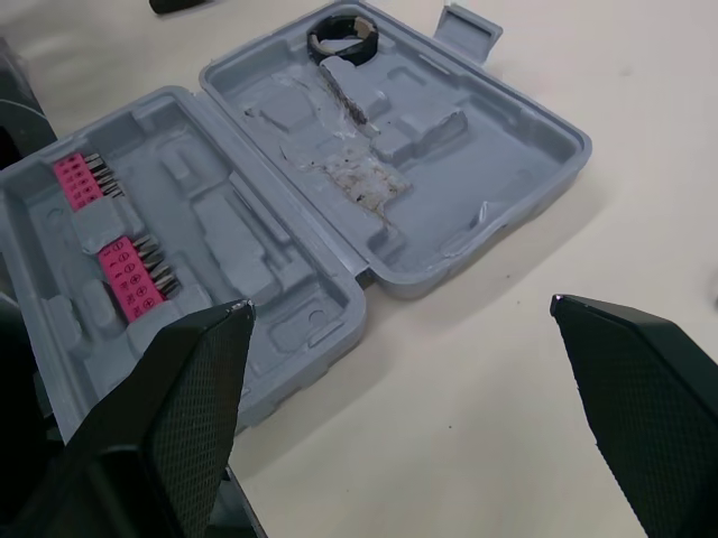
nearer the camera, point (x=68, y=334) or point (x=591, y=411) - Point (x=591, y=411)
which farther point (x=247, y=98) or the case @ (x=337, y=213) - Point (x=247, y=98)
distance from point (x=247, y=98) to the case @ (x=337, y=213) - 12.1 centimetres
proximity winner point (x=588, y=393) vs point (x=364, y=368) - Point (x=588, y=393)
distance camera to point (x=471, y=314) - 18.4 centimetres
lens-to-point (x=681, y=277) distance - 18.3 centimetres
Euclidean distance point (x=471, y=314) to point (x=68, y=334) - 17.1 centimetres
